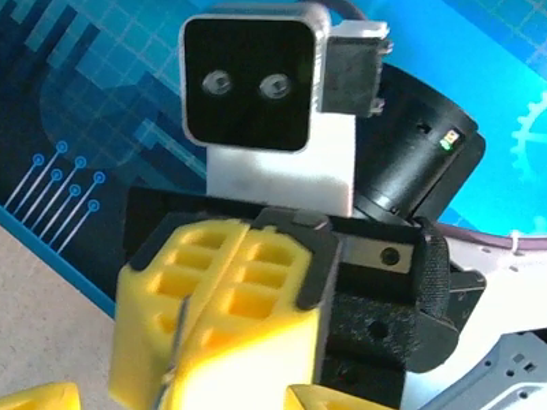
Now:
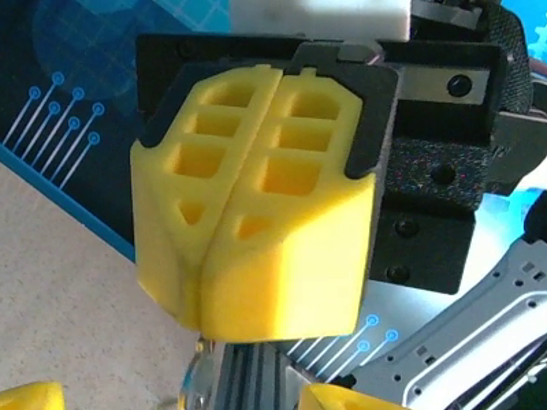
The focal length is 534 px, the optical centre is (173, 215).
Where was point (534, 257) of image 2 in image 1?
[523, 348]
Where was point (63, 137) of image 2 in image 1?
[64, 203]
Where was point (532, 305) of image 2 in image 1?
[523, 396]
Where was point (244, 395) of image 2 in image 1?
out of view
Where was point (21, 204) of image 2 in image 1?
[18, 268]
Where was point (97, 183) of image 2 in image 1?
[95, 249]
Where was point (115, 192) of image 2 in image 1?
[112, 258]
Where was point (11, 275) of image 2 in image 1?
[4, 341]
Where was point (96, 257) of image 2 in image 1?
[90, 324]
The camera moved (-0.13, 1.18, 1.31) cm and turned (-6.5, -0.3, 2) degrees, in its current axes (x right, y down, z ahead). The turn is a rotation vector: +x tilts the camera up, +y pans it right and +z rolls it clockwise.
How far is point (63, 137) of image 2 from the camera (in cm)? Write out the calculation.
Same point in image 1: (64, 203)
Lens distortion: small
With the camera's turn undone = (64, 203) rotated by (6.5, 0.3, -2) degrees = (65, 146)
Shift in y = 146 − 137 = 9 px, too small to triangulate
Depth by eye ≈ 78.8 cm
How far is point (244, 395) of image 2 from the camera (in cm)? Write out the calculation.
Same point in image 1: out of view, so can't triangulate
Depth by eye ≈ 64.4 cm
